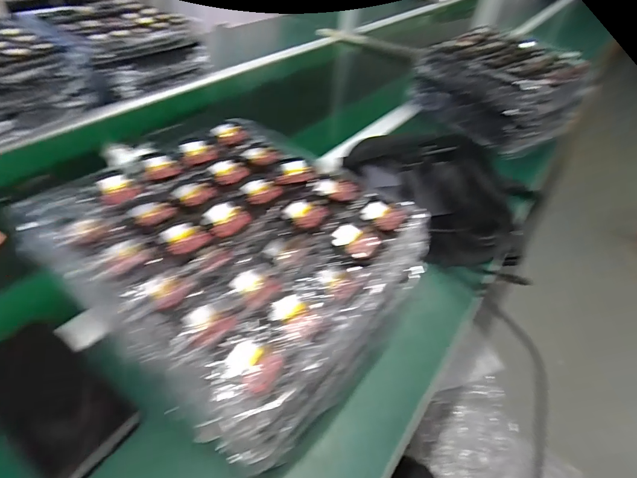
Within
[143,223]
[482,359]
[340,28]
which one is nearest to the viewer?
[143,223]

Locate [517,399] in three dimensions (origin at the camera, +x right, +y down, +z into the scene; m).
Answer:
(0.556, 0.448, 1.023)

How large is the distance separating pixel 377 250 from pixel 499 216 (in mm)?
292

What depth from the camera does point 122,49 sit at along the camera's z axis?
2.441 ft

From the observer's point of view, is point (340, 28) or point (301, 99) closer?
point (340, 28)

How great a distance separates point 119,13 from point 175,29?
0.508 ft

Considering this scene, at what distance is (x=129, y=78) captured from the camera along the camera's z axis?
778 mm

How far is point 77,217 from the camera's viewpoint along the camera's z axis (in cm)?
33.7

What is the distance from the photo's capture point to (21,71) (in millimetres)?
618

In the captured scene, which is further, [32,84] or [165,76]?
[165,76]

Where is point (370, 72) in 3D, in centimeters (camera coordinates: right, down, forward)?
(18.9, -60.3, 132.1)

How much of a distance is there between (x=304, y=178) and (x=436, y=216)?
21.2 centimetres

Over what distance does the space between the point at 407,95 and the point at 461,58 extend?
0.443ft

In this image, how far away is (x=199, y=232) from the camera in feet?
1.062

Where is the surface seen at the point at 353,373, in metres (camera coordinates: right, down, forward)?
(0.034, 0.130, 0.352)

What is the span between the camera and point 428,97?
0.854m

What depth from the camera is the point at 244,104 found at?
1532mm

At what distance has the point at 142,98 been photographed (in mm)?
827

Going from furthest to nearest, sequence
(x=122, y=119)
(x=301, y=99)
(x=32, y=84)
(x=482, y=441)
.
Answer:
1. (x=301, y=99)
2. (x=482, y=441)
3. (x=122, y=119)
4. (x=32, y=84)

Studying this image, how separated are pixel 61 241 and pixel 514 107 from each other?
2.435ft

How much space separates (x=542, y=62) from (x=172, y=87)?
0.833 m

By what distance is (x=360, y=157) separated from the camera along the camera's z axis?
59.1cm

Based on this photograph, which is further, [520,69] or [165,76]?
[165,76]
